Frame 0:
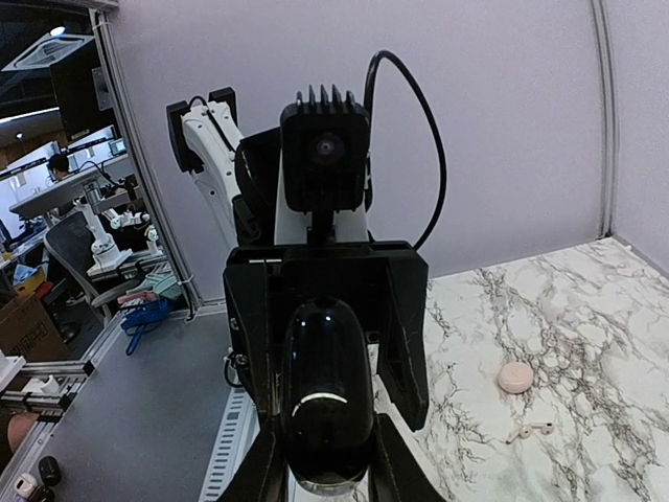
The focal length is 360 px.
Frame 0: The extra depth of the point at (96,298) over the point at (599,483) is ninety-seven centimetres.
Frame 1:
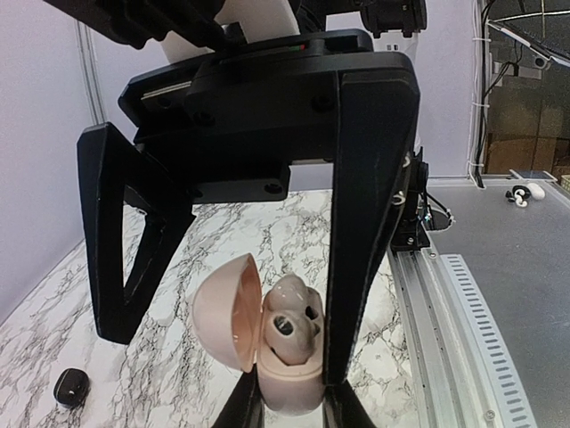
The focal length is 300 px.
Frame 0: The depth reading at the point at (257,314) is fifteen centimetres.
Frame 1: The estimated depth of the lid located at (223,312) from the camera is seven centimetres.
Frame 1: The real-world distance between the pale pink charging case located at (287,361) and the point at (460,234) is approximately fifty-two centimetres.
